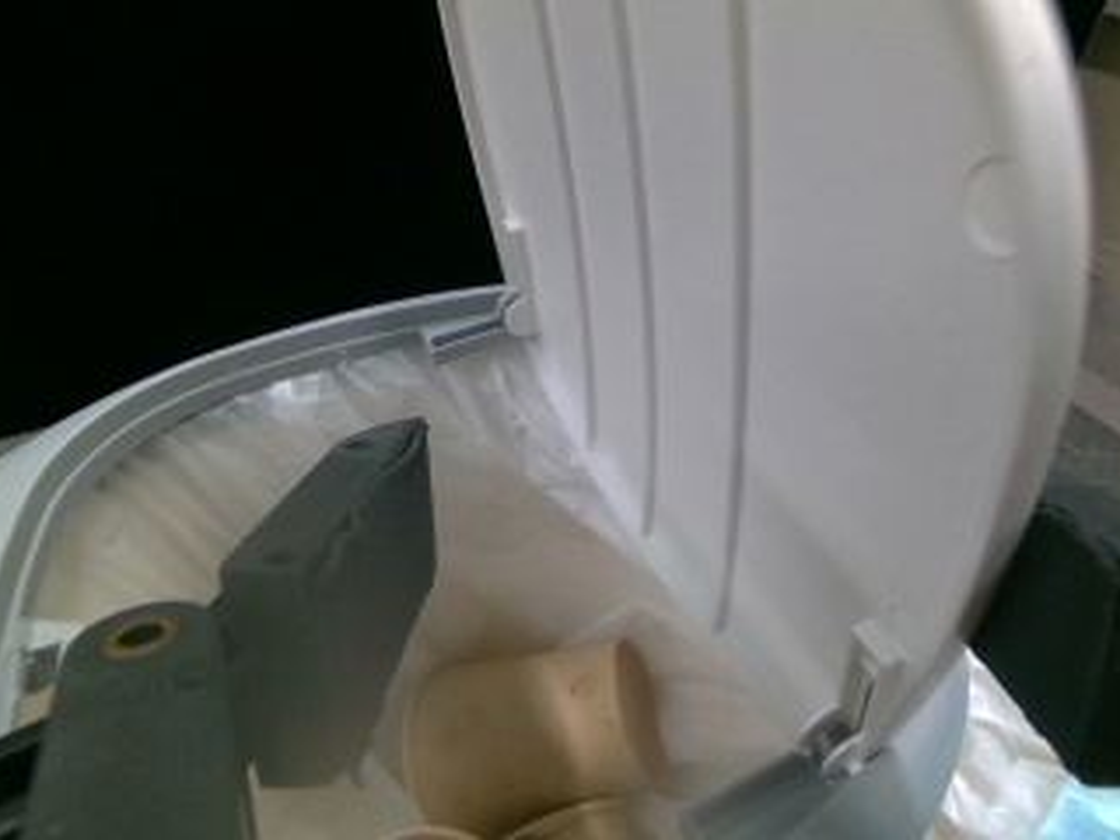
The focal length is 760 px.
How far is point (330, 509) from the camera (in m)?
0.080
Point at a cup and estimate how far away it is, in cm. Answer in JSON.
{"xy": [533, 726], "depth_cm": 27.7}
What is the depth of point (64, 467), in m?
0.178
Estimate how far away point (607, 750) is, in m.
0.270
